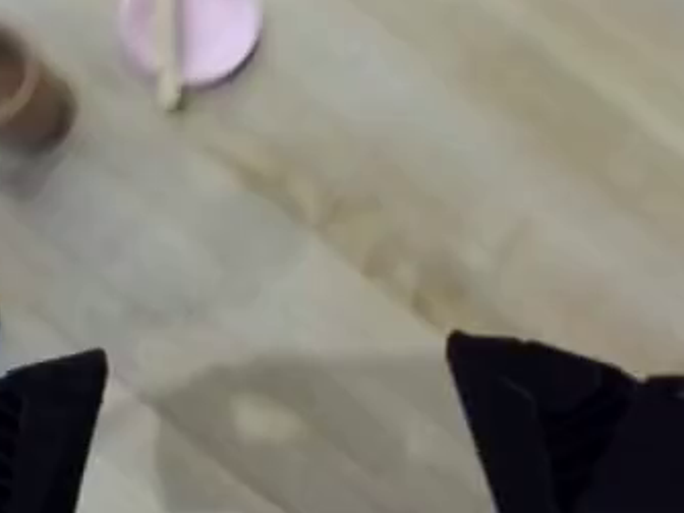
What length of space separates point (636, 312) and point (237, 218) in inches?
9.49

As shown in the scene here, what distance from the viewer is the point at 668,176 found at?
1.548 ft

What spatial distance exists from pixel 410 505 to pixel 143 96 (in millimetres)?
280

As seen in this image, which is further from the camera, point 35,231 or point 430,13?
point 430,13

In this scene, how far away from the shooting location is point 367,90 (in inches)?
17.75

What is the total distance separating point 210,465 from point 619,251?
0.887ft

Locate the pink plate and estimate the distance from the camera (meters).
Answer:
(192,21), 0.435 meters

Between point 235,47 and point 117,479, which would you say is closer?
point 117,479

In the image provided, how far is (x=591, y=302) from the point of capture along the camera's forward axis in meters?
0.453

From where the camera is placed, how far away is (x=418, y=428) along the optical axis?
1.398 feet

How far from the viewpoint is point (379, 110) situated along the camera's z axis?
450 mm

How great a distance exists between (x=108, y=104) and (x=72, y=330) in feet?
0.435

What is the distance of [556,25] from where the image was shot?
1.560ft

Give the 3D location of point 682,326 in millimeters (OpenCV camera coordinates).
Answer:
(200, 42, 459)

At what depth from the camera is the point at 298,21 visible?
1.479ft

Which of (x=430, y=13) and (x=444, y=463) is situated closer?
(x=444, y=463)

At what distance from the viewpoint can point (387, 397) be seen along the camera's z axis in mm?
426

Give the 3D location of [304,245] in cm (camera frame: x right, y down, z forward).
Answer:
(-2.2, -0.6, 43.1)
